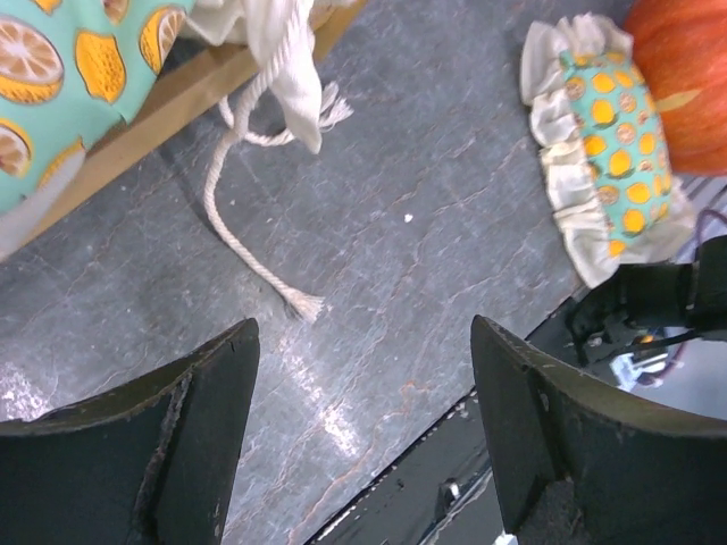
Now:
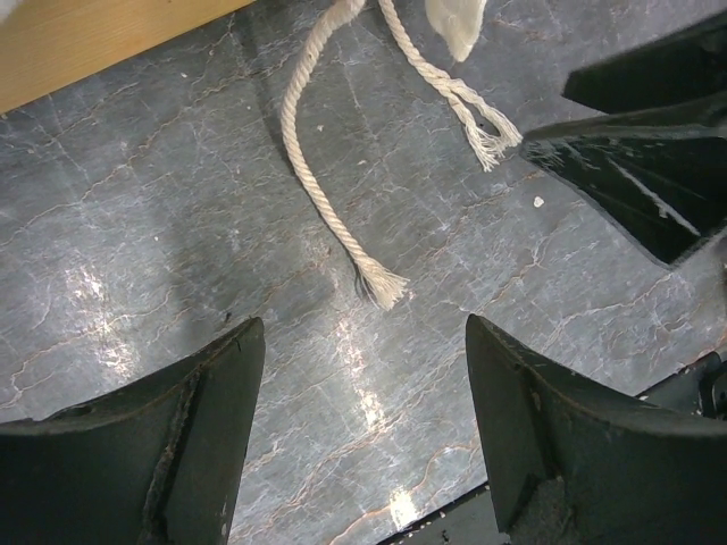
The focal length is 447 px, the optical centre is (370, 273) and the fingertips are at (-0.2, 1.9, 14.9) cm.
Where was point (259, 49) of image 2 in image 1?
[175, 157]
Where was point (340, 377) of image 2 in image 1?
[290, 381]
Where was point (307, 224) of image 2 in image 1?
[239, 274]
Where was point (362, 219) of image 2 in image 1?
[279, 260]
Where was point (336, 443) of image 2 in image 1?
[299, 431]
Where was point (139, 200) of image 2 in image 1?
[109, 285]
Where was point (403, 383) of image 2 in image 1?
[339, 374]
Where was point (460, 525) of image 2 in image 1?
[410, 472]
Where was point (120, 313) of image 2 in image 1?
[113, 372]
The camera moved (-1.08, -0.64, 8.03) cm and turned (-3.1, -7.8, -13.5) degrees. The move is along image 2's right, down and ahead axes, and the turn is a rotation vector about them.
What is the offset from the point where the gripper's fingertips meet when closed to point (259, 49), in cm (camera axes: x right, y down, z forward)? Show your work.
Match in image 1: (175, 157)
Lens distortion: small
Without the rotation = (175, 157) rotated by (3.1, 7.8, 13.5) degrees = (274, 102)
Parallax in y = 102 - 49 = 53 px
Pixels from centre = 102 - 273 = -171 px
Depth = (focal length * move down - pixels from centre * move ahead) / parallax = (447 * (-0.64) - (-171) * 8.03) / 53 = (-286.08 - (-1373.13)) / 53 = 1087.05 / 53 = 20.5 cm
Right of the camera = (x - centre x) * depth / focal length = (259 - 370) * 20.5 / 447 = -5.1 cm
Down from the camera = (y - centre y) * depth / focal length = (49 - 273) * 20.5 / 447 = -10.3 cm
From the fingertips = (right, down, depth) - fingertips = (-5.1, -10.3, 20.5) - (-0.2, 1.9, 14.9) = (-4.9, -12.2, 5.6) cm
Would the fingertips close on that exact spot? no
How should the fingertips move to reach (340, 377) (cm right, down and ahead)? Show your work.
Match in image 1: (290, 381)
Lens distortion: small
Without the rotation = (290, 381) rotated by (3.1, 7.8, 13.5) degrees = (332, 340)
Parallax in y = 340 - 377 = -37 px
Pixels from centre = 340 - 273 = 67 px
Depth = (focal length * move down - pixels from centre * move ahead) / parallax = (447 * (-0.64) - 67 * 8.03) / (-37) = (-286.08 - 538.01) / (-37) = -824.09 / (-37) = 22.3 cm
Right of the camera = (x - centre x) * depth / focal length = (340 - 370) * 22.3 / 447 = -1.5 cm
Down from the camera = (y - centre y) * depth / focal length = (377 - 273) * 22.3 / 447 = 5.2 cm
From the fingertips = (right, down, depth) - fingertips = (-1.5, 5.2, 22.3) - (-0.2, 1.9, 14.9) = (-1.3, 3.3, 7.4) cm
Would the fingertips close on that exact spot? no
